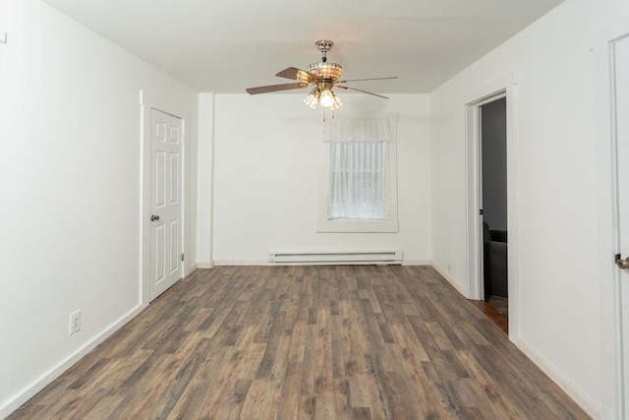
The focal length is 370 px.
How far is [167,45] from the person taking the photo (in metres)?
3.20

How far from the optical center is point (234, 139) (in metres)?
5.35

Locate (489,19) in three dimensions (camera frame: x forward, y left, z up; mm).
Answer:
(2615, -1257, 1366)

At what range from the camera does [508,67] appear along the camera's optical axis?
300cm

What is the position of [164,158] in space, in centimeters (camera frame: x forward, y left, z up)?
(413, 170, 58)

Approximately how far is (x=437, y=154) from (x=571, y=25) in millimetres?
2782

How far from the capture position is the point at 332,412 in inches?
79.1

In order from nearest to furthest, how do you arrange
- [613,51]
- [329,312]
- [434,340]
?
[613,51]
[434,340]
[329,312]

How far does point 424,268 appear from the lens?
5227 millimetres

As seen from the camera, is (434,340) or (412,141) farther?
(412,141)

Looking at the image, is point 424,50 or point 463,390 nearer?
point 463,390

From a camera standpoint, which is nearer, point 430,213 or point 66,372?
point 66,372

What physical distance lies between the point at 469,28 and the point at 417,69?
1.20 m

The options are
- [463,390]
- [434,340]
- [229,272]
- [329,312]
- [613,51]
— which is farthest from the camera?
[229,272]

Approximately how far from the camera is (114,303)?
3156 mm

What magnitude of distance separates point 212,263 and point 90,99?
119 inches

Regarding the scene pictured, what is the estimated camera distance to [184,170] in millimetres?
4684

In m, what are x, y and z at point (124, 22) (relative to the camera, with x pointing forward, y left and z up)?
(2.69, 1.40, 1.38)

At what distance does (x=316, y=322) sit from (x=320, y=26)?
2.45 m

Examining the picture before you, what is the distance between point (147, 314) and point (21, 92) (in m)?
2.19

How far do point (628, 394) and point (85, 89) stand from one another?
386cm

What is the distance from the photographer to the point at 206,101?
204 inches

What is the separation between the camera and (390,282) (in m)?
4.54
